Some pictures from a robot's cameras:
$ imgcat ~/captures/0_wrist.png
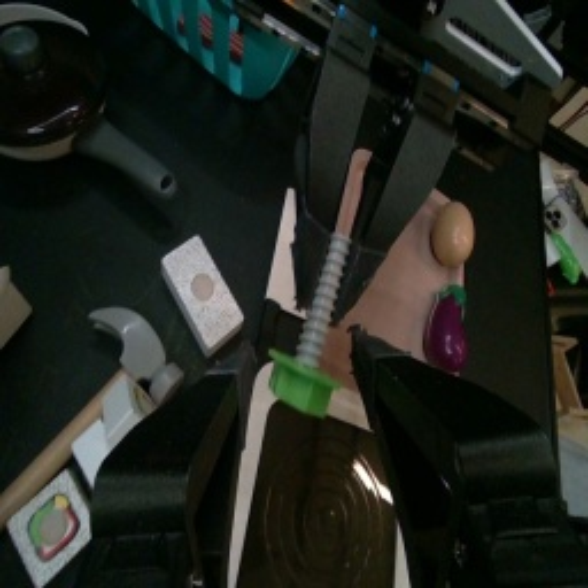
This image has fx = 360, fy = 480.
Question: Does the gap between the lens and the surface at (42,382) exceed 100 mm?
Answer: Yes

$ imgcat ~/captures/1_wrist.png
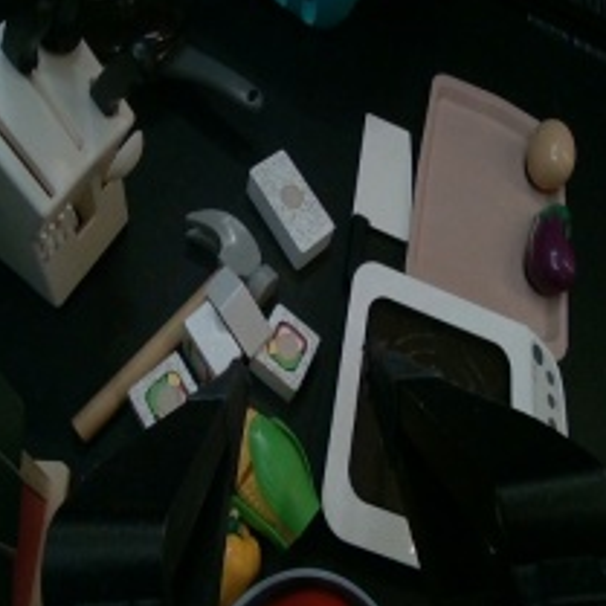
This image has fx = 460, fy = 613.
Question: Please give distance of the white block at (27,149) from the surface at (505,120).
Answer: About 480 mm apart.

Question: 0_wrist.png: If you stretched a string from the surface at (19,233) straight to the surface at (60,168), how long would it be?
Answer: roughly 57 mm

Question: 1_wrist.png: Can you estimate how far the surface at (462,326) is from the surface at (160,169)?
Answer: Close to 280 mm.

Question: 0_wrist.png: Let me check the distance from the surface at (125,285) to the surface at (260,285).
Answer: Straight line: 119 mm.

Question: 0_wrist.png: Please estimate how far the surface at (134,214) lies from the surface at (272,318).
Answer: It's about 146 mm.

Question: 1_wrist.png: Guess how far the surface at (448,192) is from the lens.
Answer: Depth: 468 mm.

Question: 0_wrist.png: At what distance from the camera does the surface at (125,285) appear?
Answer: Depth: 309 mm.

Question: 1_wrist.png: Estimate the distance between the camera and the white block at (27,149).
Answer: Looks like 261 mm.

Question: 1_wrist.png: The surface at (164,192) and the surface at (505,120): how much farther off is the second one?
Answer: Something like 125 mm.

